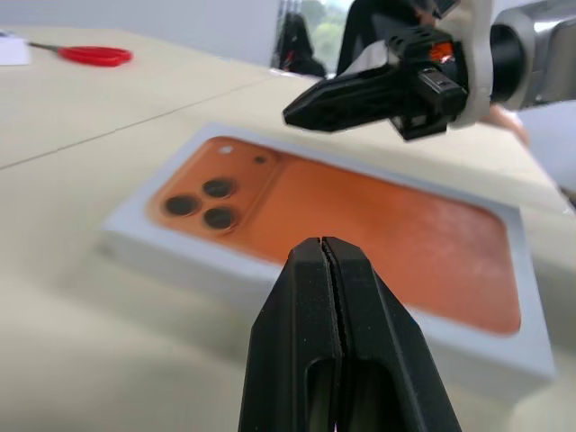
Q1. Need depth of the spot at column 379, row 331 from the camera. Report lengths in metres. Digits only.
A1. 0.061

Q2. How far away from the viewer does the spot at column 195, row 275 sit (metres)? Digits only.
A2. 0.147

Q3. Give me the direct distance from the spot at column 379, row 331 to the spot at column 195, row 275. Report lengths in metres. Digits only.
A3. 0.102

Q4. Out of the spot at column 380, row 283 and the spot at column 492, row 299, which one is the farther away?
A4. spot at column 492, row 299

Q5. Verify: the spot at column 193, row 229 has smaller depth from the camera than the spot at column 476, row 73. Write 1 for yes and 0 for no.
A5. 1

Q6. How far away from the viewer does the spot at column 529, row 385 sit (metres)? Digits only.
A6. 0.126

